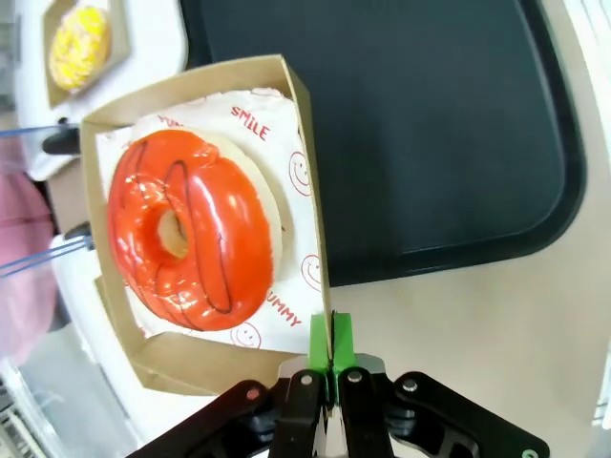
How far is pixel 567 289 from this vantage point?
0.211 m

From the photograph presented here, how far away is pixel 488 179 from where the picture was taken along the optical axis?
21.6 centimetres

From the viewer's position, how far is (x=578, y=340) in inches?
8.44

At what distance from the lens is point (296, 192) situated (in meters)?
0.132

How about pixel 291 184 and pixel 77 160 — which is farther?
pixel 77 160

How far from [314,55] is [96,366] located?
18.46 inches

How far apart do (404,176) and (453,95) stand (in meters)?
0.068

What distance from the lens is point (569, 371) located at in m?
0.221

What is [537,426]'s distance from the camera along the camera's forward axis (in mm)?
241

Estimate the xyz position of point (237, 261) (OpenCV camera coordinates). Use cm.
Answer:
(-2.4, 1.0, 11.9)

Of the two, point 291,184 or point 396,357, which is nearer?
point 291,184

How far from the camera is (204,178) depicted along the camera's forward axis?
11.4 centimetres

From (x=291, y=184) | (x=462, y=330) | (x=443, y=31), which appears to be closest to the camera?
(x=291, y=184)

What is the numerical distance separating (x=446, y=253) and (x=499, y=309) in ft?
0.214

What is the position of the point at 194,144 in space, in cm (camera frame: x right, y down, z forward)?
(-4.1, -3.3, 11.9)

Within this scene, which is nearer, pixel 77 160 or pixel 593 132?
pixel 593 132

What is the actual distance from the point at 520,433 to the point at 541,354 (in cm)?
22.0

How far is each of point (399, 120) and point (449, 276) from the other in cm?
11.8

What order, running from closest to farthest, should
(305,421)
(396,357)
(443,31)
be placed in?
(305,421), (443,31), (396,357)

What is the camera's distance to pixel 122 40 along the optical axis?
266 mm

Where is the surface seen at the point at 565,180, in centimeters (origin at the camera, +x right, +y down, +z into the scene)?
(18.5, -3.8, 19.5)

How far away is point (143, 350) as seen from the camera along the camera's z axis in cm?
18.1

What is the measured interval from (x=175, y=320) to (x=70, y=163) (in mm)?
337
